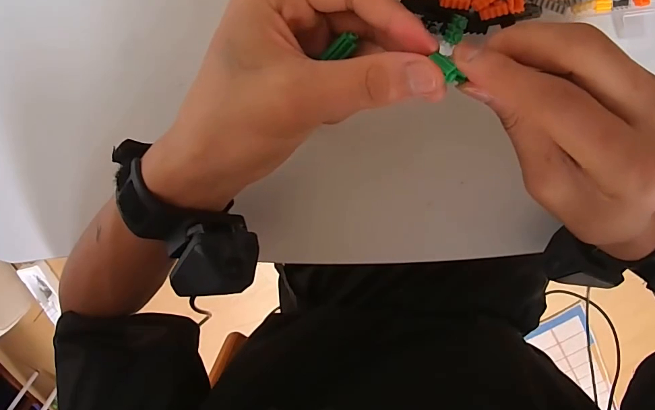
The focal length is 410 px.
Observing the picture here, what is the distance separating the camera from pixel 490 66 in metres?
0.132

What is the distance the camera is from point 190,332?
33.1 centimetres

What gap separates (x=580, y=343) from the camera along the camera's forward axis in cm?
124.7

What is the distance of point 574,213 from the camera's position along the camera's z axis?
0.148 metres

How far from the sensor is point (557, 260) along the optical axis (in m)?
0.215

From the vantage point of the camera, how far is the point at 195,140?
0.163 metres

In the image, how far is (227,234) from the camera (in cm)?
19.9

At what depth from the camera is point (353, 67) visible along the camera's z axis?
0.480ft
